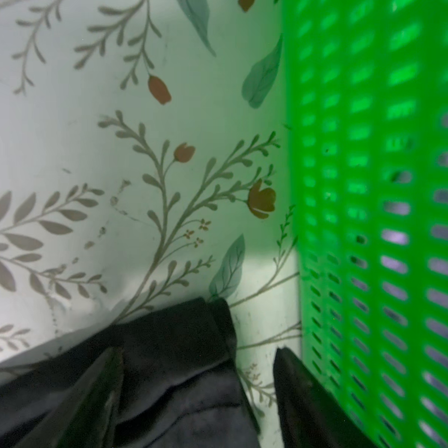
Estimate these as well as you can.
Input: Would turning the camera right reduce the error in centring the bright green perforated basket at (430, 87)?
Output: yes
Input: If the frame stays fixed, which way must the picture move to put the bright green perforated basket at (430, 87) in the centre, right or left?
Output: left
